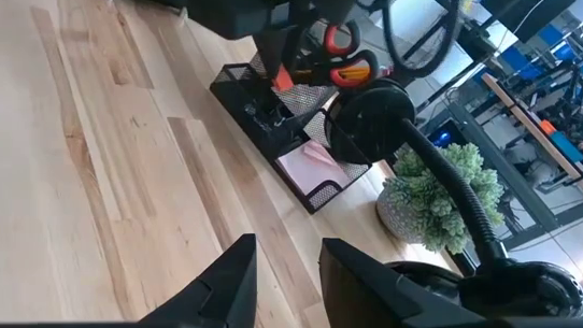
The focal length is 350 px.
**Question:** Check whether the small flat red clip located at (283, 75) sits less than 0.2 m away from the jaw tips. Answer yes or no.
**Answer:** No.

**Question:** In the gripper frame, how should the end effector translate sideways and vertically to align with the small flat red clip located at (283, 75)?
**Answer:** 0.015 m to the right; 0.035 m up.

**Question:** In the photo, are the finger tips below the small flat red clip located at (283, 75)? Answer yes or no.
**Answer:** Yes.

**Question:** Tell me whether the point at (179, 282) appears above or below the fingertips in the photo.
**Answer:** Below.

